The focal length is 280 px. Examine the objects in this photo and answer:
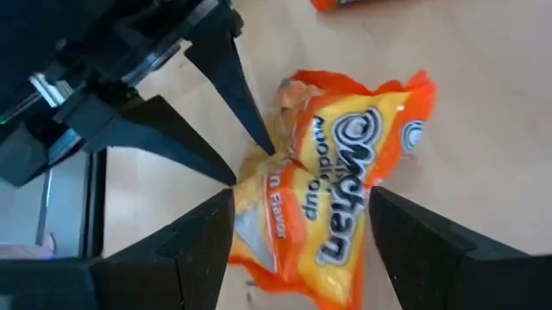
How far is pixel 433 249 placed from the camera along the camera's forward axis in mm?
69

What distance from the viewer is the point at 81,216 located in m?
0.280

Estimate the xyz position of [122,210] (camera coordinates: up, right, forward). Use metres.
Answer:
(-0.052, -0.141, 0.259)

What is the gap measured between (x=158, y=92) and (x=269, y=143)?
18.2 cm

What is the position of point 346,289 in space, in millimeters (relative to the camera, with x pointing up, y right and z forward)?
(-58, 30, 121)

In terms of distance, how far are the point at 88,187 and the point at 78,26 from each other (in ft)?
0.748

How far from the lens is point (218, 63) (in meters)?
0.137

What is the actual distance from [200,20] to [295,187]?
88 millimetres

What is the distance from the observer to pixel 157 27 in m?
0.131

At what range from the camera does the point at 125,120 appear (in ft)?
0.439

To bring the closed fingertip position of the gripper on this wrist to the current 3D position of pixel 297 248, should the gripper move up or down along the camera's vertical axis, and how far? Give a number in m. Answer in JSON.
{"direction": "down", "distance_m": 0.027}

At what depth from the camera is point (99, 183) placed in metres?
0.289

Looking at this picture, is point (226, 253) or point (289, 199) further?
point (289, 199)

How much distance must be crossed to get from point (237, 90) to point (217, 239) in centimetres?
8.9

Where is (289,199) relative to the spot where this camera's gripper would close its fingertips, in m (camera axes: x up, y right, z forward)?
(-0.003, -0.004, 0.029)

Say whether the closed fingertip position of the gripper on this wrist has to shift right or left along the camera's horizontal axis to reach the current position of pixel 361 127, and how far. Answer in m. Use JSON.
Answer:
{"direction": "right", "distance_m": 0.029}

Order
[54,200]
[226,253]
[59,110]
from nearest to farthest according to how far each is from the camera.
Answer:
[226,253], [59,110], [54,200]

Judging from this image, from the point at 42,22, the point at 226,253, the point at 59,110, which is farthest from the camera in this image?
the point at 59,110

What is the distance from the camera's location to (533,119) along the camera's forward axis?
0.144m

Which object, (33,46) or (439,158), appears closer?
(33,46)

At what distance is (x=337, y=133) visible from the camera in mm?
136

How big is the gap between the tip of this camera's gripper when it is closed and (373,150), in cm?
4.3

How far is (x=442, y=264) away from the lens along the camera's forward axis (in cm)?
6.6

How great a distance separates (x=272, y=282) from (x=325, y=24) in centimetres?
18.9

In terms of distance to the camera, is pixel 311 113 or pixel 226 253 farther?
pixel 311 113

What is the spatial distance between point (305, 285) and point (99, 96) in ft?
0.430

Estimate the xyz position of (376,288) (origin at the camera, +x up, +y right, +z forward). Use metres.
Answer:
(-0.072, 0.054, 0.151)
